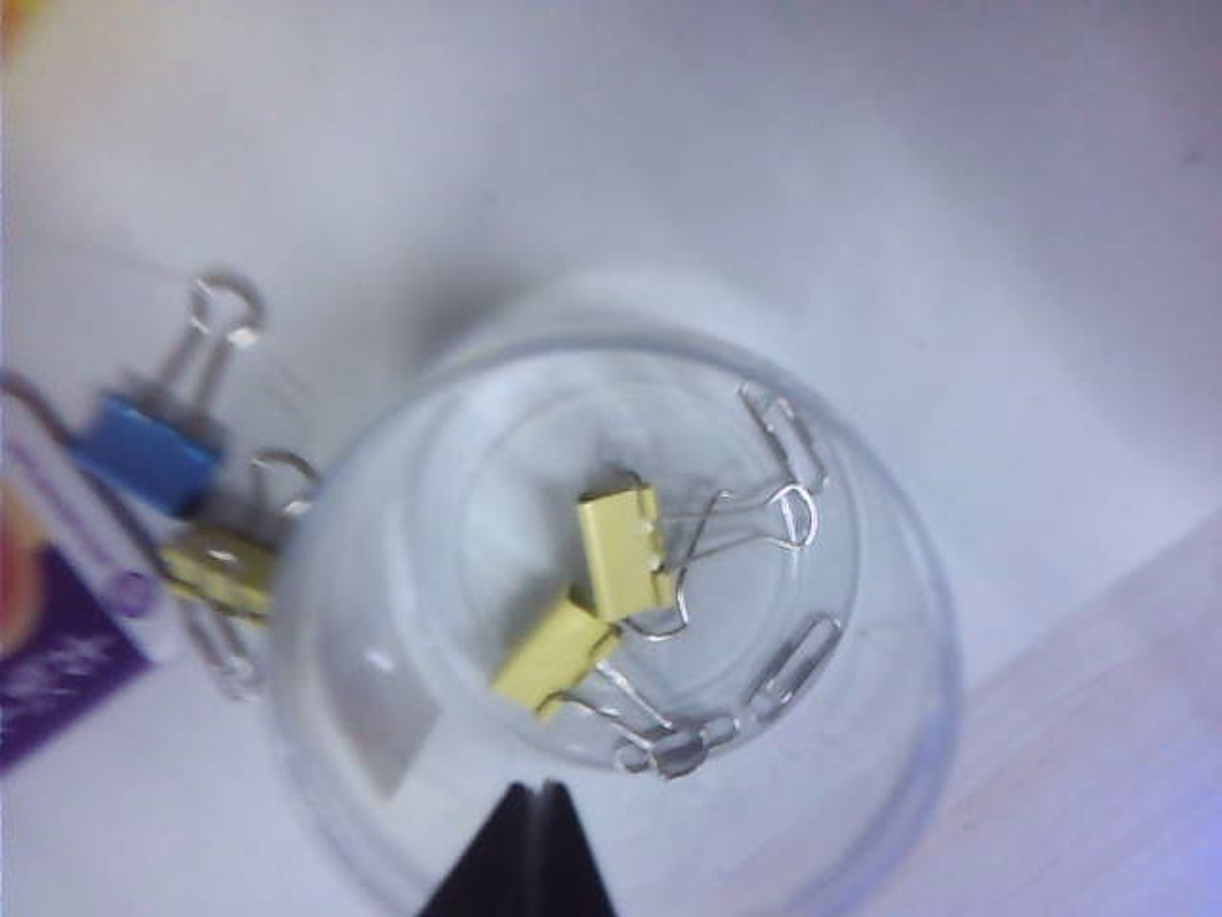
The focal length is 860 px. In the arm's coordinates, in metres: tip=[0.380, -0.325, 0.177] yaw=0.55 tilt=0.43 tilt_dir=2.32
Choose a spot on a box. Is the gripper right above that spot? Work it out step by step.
Box: pixel (631, 631)
Spot straight below the gripper: (616, 613)
Error right in the picture ≈ 0.002 m
Error up in the picture ≈ -0.007 m
Picture right, in the arm's axes = (cos(yaw), sin(yaw)) = (cos(0.55), sin(0.55)) = (0.853, 0.523)
Picture up, in the arm's axes = (-sin(yaw), cos(yaw)) = (-0.523, 0.853)
Move = error right · picture right + error up · picture up = 0.002 · (0.853, 0.523) + (-0.007) · (-0.523, 0.853) = (0.005, -0.005) m
New position = tip + move = (0.380, -0.325) + (0.005, -0.005) = (0.385, -0.330) m
Distance to move = √(0.005² + (-0.005)²) = 0.007 m
Lined up (within 0.02 m)? 0.007 < 0.02, so yes
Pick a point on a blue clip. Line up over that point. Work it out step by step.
Blue clip: pixel (159, 442)
Spot straight below the gripper: (616, 613)
Error right in the picture ≈ -0.096 m
Error up in the picture ≈ 0.032 m
Picture right, in the arm's axes = (cos(yaw), sin(yaw)) = (cos(0.55), sin(0.55)) = (0.853, 0.523)
Picture up, in the arm's axes = (-sin(yaw), cos(yaw)) = (-0.523, 0.853)
Move = error right · picture right + error up · picture up = -0.096 · (0.853, 0.523) + 0.032 · (-0.523, 0.853) = (-0.099, -0.023) m
New position = tip + move = (0.380, -0.325) + (-0.099, -0.023) = (0.281, -0.348) m
Distance to move = √((-0.099)² + (-0.023)²) = 0.102 m
Lined up before the move (within 0.02 m)? 0.102 ≥ 0.02, so no
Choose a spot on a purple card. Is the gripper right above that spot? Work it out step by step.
Purple card: pixel (56, 631)
Spot straight below the gripper: (616, 613)
Error right in the picture ≈ -0.123 m
Error up in the picture ≈ -0.011 m
Picture right, in the arm's axes = (cos(yaw), sin(yaw)) = (cos(0.55), sin(0.55)) = (0.853, 0.523)
Picture up, in the arm's axes = (-sin(yaw), cos(yaw)) = (-0.523, 0.853)
Move = error right · picture right + error up · picture up = -0.123 · (0.853, 0.523) + (-0.011) · (-0.523, 0.853) = (-0.099, -0.074) m
New position = tip + move = (0.380, -0.325) + (-0.099, -0.074) = (0.281, -0.399) m
Distance to move = √((-0.099)² + (-0.074)²) = 0.124 m
Lined up (within 0.02 m)? 0.124 ≥ 0.02, so no
